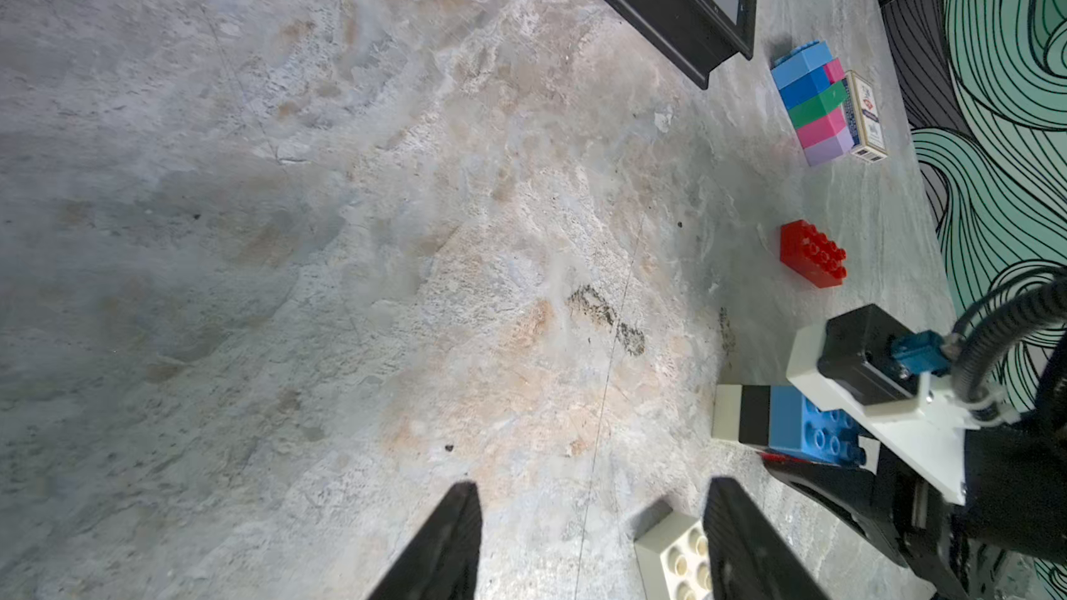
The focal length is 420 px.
**Question:** The red brick at pixel column 812, row 254 — how long is it? (in centimetres) A rough figure will do.
**Answer:** Somewhere around 7cm.

**Question:** between the red brick at pixel column 812, row 254 and the loose cream brick at pixel column 675, row 565 which is further from camera
**Answer:** Probably the red brick.

